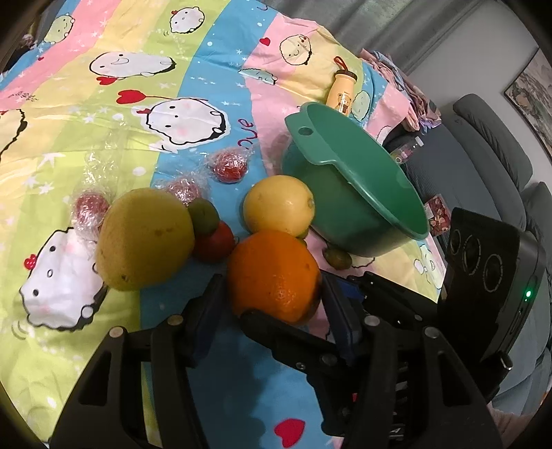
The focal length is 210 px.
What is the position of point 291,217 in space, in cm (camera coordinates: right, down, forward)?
(1.1, -0.6, 15.0)

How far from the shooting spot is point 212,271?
0.14m

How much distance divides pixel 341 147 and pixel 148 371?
343mm

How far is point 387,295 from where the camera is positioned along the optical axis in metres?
0.14

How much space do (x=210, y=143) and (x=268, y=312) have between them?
183 mm

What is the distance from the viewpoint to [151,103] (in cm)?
19.3

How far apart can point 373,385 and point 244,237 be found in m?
0.14

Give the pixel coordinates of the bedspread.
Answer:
(104, 104)

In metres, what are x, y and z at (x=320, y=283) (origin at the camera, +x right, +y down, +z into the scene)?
(0.027, 0.035, 0.123)

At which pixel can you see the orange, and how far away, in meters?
(273, 273), 0.107 meters

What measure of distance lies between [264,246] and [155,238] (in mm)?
58

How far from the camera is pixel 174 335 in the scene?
66mm

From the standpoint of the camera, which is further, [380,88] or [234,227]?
[380,88]

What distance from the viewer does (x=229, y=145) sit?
8.74 inches

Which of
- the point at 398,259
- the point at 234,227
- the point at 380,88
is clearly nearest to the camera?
the point at 234,227

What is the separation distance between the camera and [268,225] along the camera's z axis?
5.94 inches

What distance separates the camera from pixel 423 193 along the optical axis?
2.145 ft

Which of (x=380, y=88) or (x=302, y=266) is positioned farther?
(x=380, y=88)

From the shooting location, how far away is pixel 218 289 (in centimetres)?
10.2
